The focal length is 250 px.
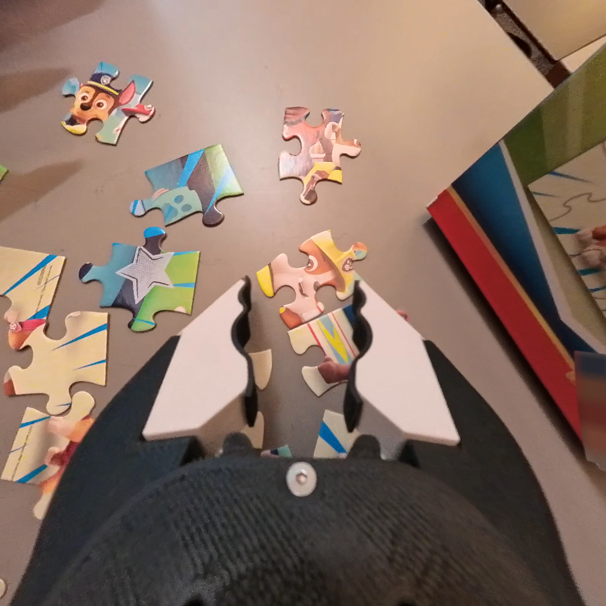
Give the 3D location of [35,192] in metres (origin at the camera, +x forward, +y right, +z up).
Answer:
(0.174, -0.183, 0.075)

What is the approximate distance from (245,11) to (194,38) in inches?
1.86

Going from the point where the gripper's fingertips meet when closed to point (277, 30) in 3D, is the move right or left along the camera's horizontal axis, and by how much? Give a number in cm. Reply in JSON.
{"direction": "left", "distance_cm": 2.0}

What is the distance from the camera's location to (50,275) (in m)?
0.16

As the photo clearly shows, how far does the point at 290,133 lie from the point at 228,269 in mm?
110

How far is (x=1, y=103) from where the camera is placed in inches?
7.25

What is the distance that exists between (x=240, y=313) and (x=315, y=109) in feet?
0.57

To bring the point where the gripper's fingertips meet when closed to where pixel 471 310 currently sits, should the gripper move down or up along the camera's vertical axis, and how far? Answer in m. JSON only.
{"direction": "down", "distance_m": 0.019}

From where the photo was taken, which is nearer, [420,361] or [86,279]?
[420,361]

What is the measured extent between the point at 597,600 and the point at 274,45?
41.1cm

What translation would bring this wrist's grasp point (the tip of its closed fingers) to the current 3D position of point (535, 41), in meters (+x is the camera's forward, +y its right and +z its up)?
(0.053, 0.188, 0.197)

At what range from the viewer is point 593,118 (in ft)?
0.31

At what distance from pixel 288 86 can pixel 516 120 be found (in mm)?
173

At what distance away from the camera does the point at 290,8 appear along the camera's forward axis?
204 mm

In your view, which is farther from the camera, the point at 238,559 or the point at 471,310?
the point at 471,310

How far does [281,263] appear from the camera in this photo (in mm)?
169

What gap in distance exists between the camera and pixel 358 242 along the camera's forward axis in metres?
0.17

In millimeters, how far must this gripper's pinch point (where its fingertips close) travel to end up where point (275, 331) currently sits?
38

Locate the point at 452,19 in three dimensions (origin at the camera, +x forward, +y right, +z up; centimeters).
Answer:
(20.5, 12.0, 22.9)

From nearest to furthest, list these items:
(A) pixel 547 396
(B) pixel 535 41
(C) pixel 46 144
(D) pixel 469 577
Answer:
(D) pixel 469 577 → (A) pixel 547 396 → (C) pixel 46 144 → (B) pixel 535 41

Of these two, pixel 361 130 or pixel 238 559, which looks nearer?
pixel 238 559

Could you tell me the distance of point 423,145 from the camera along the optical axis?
0.19m

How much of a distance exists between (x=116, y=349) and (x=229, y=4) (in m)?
0.28

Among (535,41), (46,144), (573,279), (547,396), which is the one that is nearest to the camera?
(573,279)

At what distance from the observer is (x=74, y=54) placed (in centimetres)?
19.2

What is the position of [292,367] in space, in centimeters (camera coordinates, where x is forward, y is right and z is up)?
(15.9, -0.6, -4.0)

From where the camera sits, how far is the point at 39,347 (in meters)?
0.16
